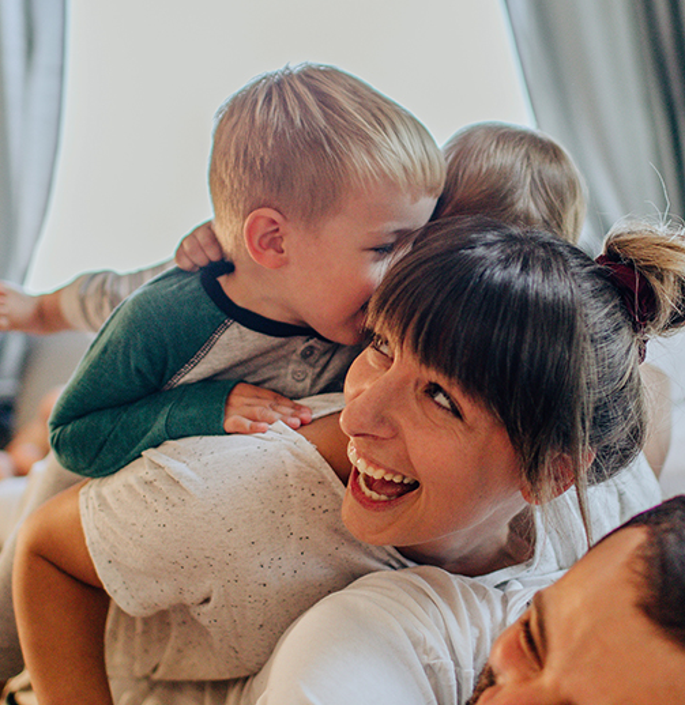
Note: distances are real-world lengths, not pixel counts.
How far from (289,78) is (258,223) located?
0.52 feet

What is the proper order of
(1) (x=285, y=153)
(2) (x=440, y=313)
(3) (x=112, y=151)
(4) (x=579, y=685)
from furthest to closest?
(3) (x=112, y=151) > (1) (x=285, y=153) > (2) (x=440, y=313) > (4) (x=579, y=685)

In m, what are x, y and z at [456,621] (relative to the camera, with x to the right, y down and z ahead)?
(0.10, 0.24, 0.86)

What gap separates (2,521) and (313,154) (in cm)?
109

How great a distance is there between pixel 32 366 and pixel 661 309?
1917mm

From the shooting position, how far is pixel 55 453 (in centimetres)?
117

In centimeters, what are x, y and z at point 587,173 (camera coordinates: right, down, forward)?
(69, -50, 272)

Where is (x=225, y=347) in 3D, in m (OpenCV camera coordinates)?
(-0.13, -0.01, 1.10)

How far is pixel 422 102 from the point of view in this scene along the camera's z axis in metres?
2.83

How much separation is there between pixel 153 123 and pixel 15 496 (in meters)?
1.26

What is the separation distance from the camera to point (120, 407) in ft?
3.62

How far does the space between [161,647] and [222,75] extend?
194cm

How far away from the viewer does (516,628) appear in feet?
2.44

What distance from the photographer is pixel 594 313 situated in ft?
2.76

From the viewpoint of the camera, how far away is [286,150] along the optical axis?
3.35 feet

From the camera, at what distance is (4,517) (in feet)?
5.85

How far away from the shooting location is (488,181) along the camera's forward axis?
1063 millimetres

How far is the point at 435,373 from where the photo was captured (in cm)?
82

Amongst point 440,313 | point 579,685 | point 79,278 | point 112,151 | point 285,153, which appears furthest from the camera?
point 112,151

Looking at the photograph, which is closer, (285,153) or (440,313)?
(440,313)

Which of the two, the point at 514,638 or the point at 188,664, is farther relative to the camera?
the point at 188,664

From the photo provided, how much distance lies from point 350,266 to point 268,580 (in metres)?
0.33

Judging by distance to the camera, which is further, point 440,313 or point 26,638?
point 26,638
